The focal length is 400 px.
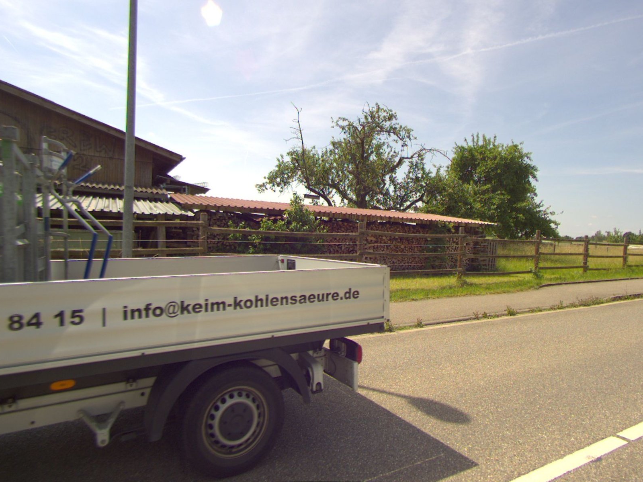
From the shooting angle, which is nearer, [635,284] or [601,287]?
[601,287]

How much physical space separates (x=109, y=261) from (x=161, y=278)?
310 millimetres

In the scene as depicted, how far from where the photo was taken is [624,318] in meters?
8.01

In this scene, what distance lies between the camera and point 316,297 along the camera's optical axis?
2.72 meters

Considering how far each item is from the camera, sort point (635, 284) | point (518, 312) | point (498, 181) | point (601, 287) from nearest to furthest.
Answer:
point (518, 312) → point (601, 287) → point (635, 284) → point (498, 181)

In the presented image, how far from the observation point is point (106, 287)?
2.29m

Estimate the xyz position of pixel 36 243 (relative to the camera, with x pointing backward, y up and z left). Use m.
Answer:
(-2.27, -0.01, 1.63)

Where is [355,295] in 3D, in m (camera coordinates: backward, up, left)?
(-2.90, -0.38, -0.25)

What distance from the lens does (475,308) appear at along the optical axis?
27.3ft

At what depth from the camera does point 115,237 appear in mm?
2413

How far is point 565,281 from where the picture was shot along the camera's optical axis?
1291 cm

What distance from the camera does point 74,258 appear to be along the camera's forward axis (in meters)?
2.25

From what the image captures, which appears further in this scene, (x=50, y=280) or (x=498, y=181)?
(x=498, y=181)

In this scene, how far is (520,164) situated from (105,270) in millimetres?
28069

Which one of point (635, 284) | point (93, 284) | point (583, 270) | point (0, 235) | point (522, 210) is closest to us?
point (0, 235)

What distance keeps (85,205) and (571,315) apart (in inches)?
357

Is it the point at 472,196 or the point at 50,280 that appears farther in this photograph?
the point at 472,196

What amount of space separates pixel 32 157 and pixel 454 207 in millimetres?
24335

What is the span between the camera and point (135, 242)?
243 cm

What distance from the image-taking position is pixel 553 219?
26854mm

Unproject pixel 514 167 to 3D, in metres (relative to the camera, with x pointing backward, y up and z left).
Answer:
(-25.80, 4.60, -12.57)

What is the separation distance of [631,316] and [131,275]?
9926 mm

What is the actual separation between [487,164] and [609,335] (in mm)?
21290
